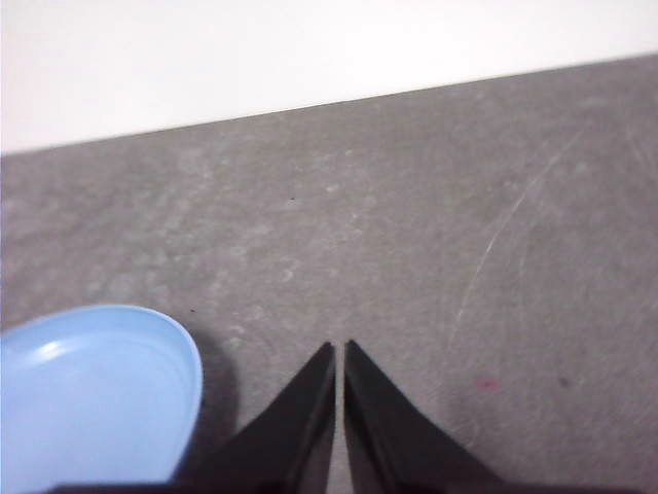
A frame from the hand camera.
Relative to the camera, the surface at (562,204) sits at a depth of 0.374 metres.
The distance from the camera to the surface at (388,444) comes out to 0.075 metres.
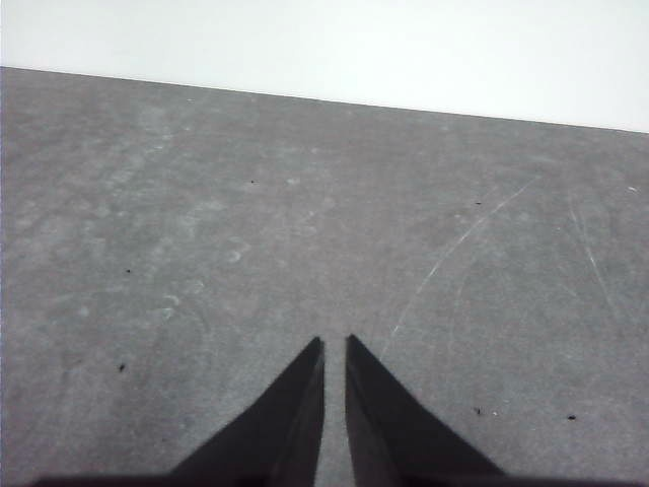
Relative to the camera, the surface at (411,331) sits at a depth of 0.299 metres.
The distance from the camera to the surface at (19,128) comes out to 0.501 metres.
